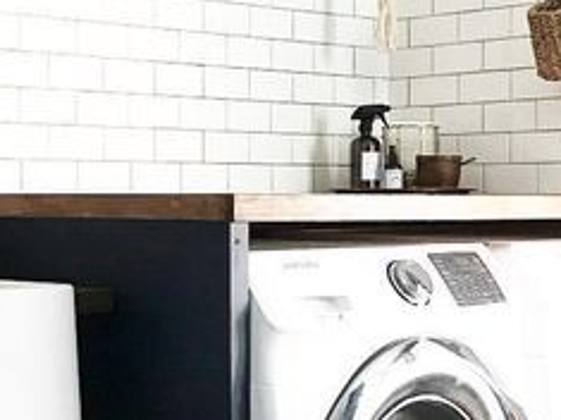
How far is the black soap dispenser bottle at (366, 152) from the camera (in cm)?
404.7
